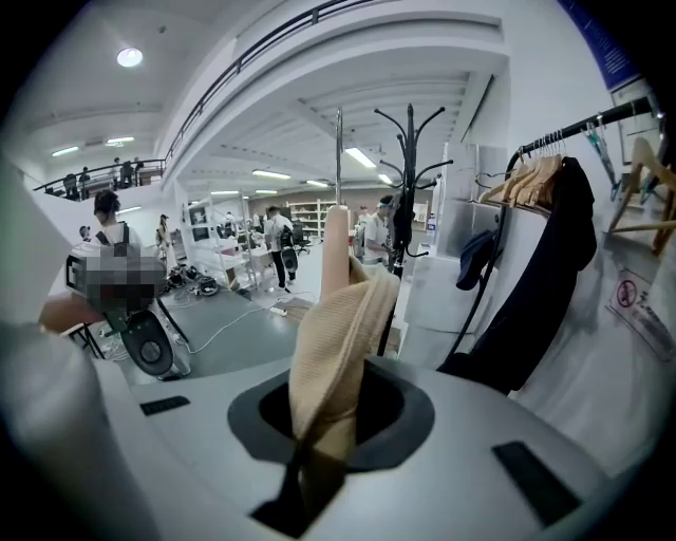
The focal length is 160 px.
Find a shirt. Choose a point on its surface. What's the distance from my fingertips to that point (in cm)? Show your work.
Where the fingertips would meet: at (328, 346), depth ≈ 10.7 cm
Shirt: at (276, 224), depth ≈ 268.4 cm
Ahead = object depth − fingertip depth = 268.4 − 10.7 = 257.7 cm
Right of the fingertips ≈ -110.5 cm
Down from the fingertips ≈ -89.8 cm
Total distance = √(ahead² + right² + down²) = √(257.7² + (-110.5)² + (-89.8)²) = 294.4 cm
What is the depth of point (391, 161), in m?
3.472
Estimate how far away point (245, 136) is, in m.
2.048
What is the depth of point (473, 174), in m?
0.627
